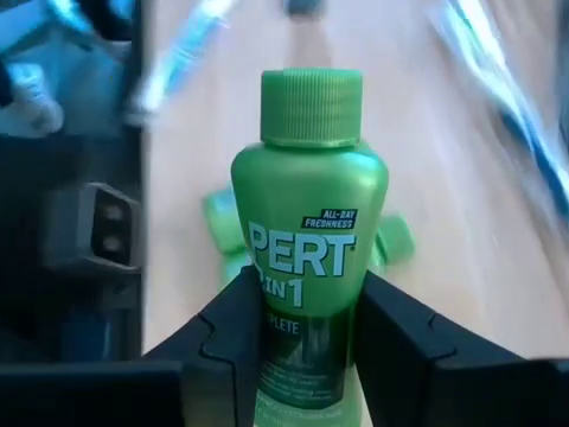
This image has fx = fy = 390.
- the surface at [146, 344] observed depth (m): 0.219
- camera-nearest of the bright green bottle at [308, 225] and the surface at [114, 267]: bright green bottle at [308, 225]
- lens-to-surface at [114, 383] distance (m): 0.034
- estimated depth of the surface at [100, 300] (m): 0.227
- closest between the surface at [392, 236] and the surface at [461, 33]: surface at [392, 236]
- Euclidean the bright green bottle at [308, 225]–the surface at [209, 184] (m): 0.174
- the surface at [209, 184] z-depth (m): 0.243
